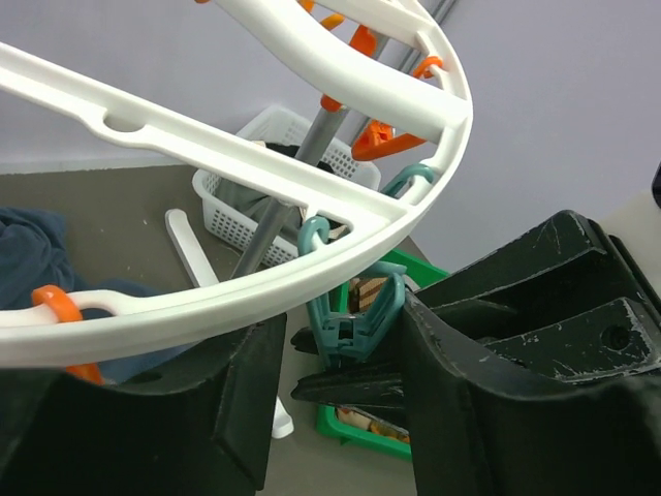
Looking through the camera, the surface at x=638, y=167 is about 0.641 m away.
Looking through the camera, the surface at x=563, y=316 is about 0.150 m away.
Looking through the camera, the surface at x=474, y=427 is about 0.061 m away.
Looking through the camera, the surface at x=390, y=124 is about 0.186 m away.
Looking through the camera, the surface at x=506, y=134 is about 0.781 m away.
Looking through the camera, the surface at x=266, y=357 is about 0.118 m away.
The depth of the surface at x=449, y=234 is 0.905 m.
